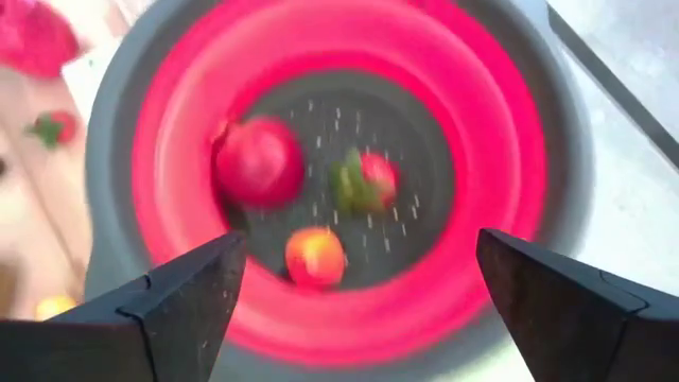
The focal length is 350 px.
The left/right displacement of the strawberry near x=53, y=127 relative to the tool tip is 29.4 cm to the left.
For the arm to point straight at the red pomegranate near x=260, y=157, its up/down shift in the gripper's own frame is 0.8 cm up.
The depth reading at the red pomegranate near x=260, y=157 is 17.9 cm.
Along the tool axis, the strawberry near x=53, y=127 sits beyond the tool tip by 24.4 cm.
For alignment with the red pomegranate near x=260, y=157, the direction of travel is left.
